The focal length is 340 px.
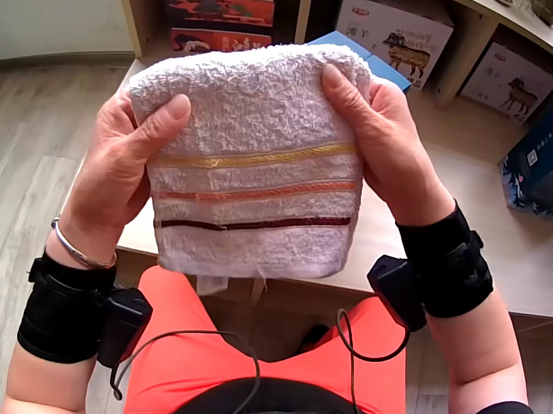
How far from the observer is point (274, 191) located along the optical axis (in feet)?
0.818

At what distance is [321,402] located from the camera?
0.412 metres

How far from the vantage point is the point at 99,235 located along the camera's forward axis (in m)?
0.216

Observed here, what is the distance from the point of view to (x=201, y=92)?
19.8 centimetres

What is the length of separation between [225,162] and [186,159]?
0.087 ft

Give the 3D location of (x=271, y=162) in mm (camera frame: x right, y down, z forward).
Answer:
(-3, -31, 236)

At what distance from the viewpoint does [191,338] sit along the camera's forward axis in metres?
0.502

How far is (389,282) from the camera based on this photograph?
263 mm

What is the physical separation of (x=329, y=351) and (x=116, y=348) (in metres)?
0.414

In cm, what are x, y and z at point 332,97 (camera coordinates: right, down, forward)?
(4.1, -7.8, 23.3)

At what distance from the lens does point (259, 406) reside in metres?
0.369

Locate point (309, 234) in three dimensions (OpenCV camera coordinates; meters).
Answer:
(0.025, 0.020, 0.260)

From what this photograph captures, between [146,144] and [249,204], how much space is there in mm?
88

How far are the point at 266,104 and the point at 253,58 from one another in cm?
3.2

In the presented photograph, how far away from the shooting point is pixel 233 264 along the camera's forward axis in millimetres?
269

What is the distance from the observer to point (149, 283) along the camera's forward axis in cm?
61.6
